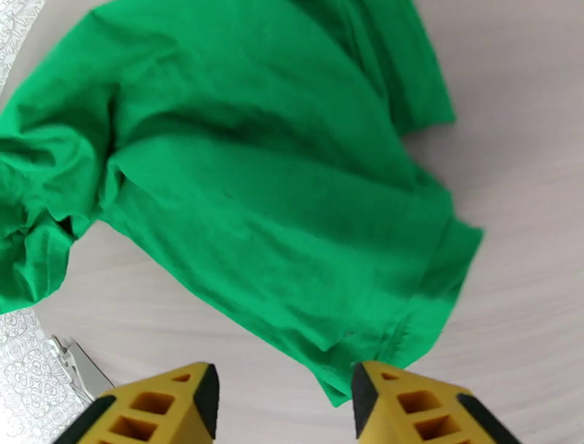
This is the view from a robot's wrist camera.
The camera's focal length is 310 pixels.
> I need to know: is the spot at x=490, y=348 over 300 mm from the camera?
No.
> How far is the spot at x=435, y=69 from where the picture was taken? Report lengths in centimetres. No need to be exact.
11 cm.
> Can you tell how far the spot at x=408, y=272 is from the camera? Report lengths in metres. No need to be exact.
0.13 m.
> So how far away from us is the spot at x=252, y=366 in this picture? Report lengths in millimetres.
220 mm.
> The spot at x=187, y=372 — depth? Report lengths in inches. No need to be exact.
3 in.
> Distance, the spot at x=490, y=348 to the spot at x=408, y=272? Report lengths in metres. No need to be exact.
0.09 m.
